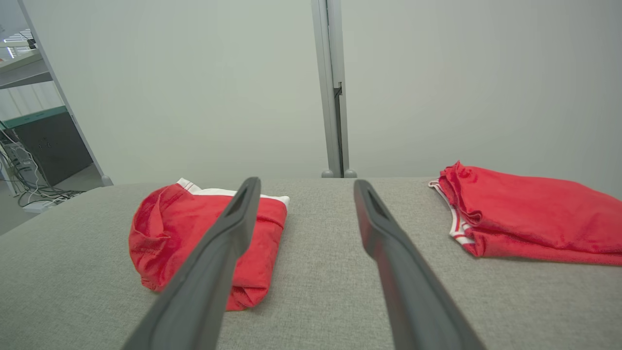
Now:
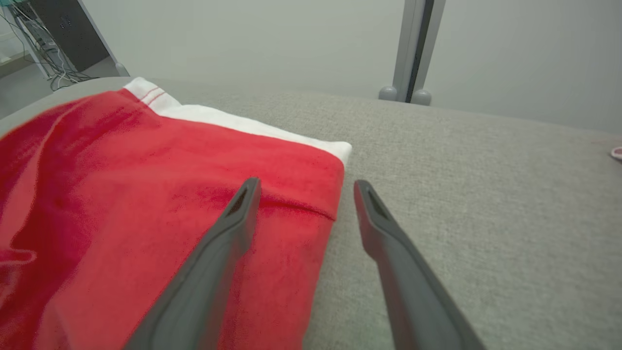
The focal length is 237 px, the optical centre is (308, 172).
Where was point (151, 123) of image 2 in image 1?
[190, 198]
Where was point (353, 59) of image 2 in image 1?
[299, 155]
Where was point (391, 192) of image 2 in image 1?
[313, 218]
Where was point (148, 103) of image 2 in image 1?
[187, 189]
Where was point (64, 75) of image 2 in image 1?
[35, 191]
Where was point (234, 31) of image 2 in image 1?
[211, 145]
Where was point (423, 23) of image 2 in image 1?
[338, 130]
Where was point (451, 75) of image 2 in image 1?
[364, 158]
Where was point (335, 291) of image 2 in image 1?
[286, 258]
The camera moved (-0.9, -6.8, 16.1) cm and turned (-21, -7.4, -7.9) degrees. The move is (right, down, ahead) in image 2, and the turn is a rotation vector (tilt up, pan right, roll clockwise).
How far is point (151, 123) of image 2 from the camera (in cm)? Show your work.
In image 1: (190, 198)
Lens distortion: small
Without the rotation = (190, 198) rotated by (21, 7.4, 7.9) degrees = (226, 96)
Shift in x = 226 - 151 = 75 px
Pixels from centre = 226 - 308 = -82 px
Depth = (focal length * move right - pixels from centre * move ahead) / shift = (237 * (-0.9) - (-82) * 16.1) / 75 = (-213.3 - (-1320.2)) / 75 = 1106.9 / 75 = 14.8 cm
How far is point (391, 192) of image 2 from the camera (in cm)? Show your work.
In image 1: (313, 218)
Lens distortion: small
Without the rotation = (313, 218) rotated by (21, 7.4, 7.9) degrees = (344, 133)
Shift in y = 133 - 192 = -59 px
Pixels from centre = 133 - 172 = -39 px
Depth = (focal length * move down - pixels from centre * move ahead) / shift = (237 * (-6.8) - (-39) * 16.1) / (-59) = (-1611.6 - (-627.9)) / (-59) = -983.7 / (-59) = 16.7 cm
